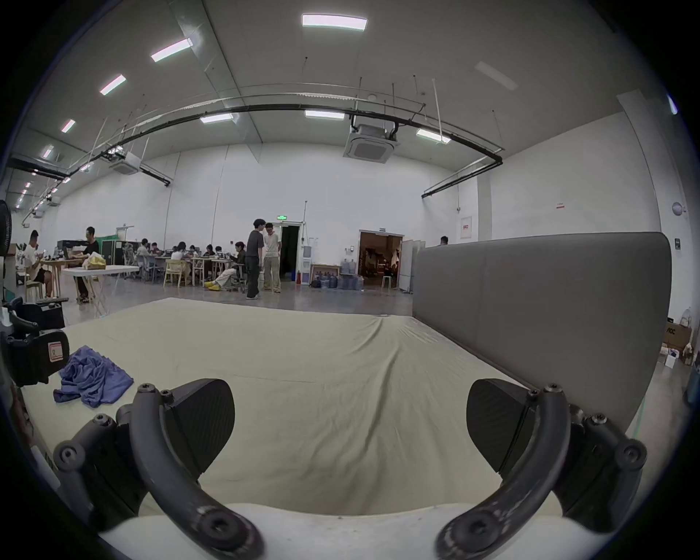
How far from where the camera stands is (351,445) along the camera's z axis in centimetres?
32.7

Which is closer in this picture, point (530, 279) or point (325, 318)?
point (530, 279)

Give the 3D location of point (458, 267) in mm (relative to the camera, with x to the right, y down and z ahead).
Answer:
(544, -65, 940)

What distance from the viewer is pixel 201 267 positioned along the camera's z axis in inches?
175.82

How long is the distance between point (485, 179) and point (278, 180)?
784.7 centimetres

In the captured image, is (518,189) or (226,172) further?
(226,172)

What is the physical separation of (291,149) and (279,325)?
25.176 ft

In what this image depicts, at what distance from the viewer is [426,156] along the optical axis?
6.771 metres

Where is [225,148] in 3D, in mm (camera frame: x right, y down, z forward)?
(-4868, -5129, 6073)

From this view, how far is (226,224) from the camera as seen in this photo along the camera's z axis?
645.1 cm

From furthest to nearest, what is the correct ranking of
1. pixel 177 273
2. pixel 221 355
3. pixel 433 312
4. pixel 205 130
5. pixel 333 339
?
1. pixel 205 130
2. pixel 177 273
3. pixel 433 312
4. pixel 333 339
5. pixel 221 355

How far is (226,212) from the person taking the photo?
6.401 metres

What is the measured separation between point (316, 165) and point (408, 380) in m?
7.717

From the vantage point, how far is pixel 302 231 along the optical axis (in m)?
6.878

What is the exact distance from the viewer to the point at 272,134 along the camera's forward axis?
5.848 metres

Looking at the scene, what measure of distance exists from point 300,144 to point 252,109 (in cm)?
420.6

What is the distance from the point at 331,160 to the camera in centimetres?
677.7

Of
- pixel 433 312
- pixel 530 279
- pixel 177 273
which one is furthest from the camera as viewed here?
pixel 177 273

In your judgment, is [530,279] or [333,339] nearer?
[530,279]

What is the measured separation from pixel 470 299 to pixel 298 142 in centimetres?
807.3

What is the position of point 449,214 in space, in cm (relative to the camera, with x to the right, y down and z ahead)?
(408.7, -269.3, 756.4)

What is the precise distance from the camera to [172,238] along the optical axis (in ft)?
19.867

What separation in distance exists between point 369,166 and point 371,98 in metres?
3.010
